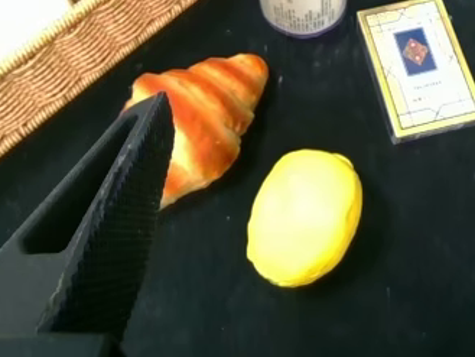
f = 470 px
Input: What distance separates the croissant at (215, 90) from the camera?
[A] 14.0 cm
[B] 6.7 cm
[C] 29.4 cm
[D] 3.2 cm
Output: [C]
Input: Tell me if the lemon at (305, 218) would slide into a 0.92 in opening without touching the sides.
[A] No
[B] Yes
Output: [A]
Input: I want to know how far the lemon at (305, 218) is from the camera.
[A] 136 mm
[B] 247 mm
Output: [B]
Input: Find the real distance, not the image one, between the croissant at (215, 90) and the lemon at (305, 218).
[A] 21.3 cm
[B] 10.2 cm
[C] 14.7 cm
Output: [B]
